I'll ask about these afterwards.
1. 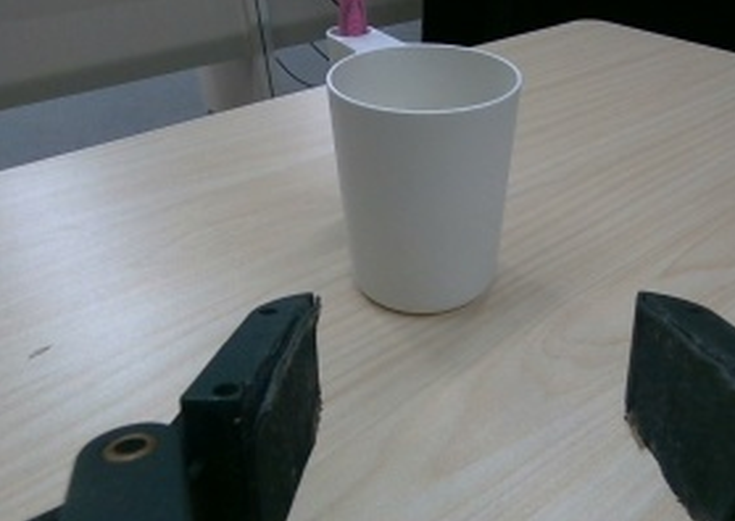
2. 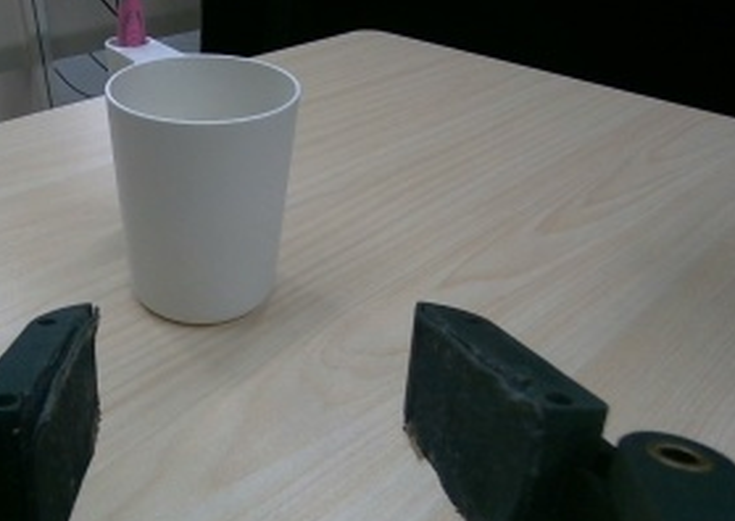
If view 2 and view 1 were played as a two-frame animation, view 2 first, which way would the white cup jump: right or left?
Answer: right
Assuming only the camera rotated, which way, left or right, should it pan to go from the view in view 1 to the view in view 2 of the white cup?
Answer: right
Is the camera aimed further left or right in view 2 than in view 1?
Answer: right
